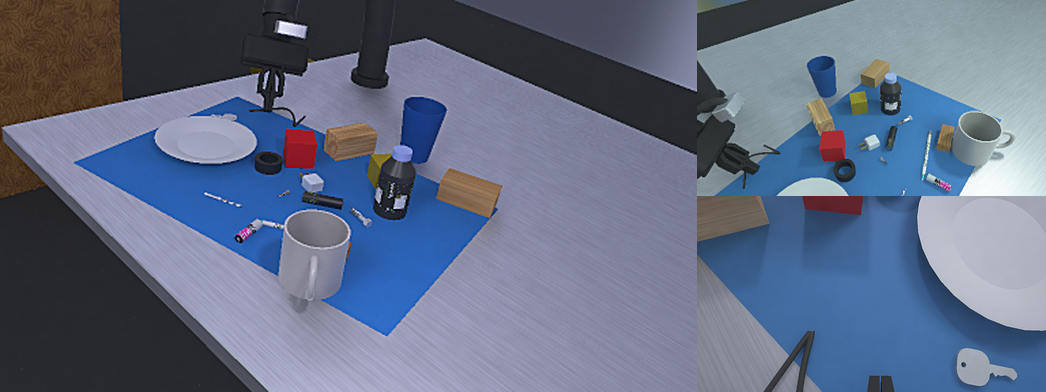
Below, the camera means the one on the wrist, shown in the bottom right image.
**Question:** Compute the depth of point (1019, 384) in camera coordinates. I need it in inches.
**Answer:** 7in

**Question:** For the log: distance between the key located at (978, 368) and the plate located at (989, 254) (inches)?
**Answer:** 4in

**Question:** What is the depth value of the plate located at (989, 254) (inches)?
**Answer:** 8in

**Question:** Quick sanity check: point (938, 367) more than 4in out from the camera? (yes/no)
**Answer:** yes

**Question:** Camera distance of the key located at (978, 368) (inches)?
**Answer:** 7in

